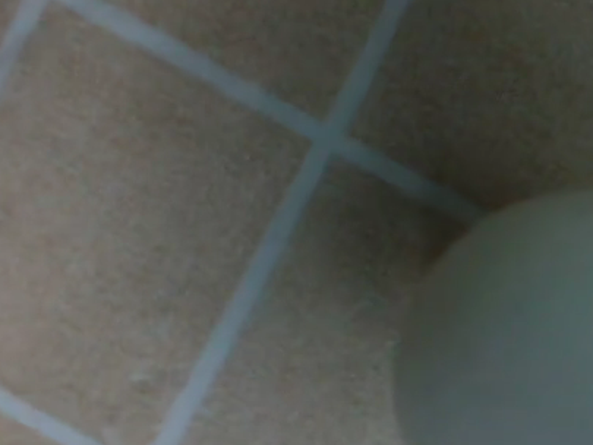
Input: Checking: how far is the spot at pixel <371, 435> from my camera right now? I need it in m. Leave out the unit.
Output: 0.163
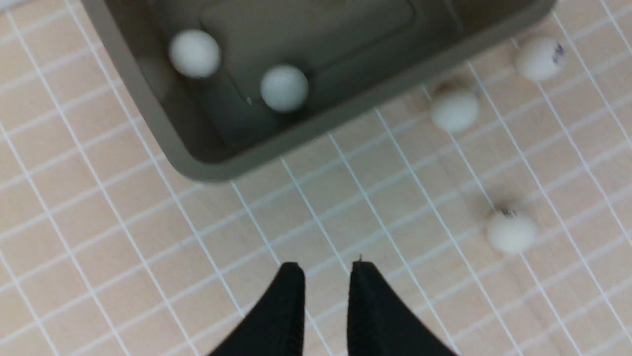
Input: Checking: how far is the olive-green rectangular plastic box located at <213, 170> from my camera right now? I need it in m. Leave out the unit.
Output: 0.293
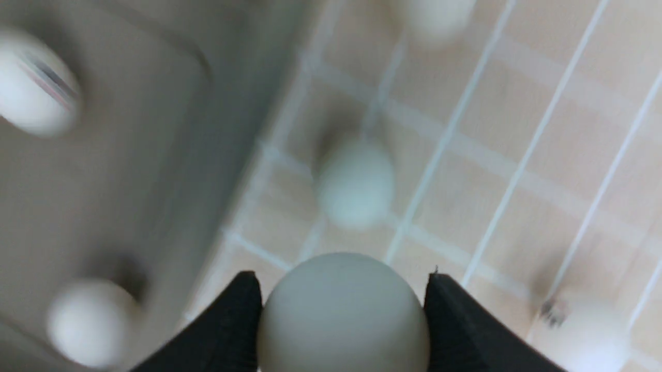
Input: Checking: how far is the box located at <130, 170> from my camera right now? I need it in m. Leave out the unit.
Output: 0.239
